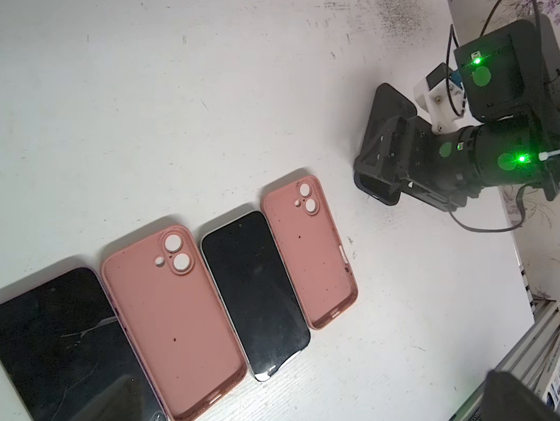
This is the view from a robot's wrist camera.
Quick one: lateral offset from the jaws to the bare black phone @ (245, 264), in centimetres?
Maybe 7.0 cm left.

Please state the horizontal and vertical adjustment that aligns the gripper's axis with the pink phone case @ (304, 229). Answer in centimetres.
You'd move 1.4 cm left and 12.3 cm down.

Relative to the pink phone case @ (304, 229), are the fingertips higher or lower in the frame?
The fingertips are lower in the frame.

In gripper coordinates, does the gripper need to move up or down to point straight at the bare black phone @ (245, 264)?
Go down.

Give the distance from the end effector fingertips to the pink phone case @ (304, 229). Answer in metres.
That's about 0.300 m.

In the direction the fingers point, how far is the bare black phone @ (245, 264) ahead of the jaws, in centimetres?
21.6 cm more.

